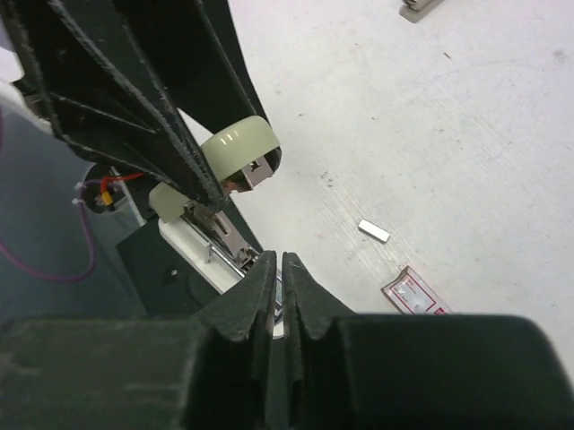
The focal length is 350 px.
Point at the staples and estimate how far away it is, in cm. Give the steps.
Pixel: (375, 231)
Endpoints: (359, 223), (388, 239)
Size in pixels = √((388 - 359)² + (239 - 223)²) = 33 px
Actual size ≈ 3.8 cm
Depth = focal length × actual size / size in pixels = 350 × 3.8 / 33 = 40.3 cm
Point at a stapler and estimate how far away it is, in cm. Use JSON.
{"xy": [235, 143], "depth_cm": 13.1}
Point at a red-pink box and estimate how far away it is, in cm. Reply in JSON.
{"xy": [414, 292], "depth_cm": 37.6}
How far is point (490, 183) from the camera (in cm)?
40.3
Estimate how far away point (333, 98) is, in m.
0.483
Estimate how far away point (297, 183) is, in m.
0.457
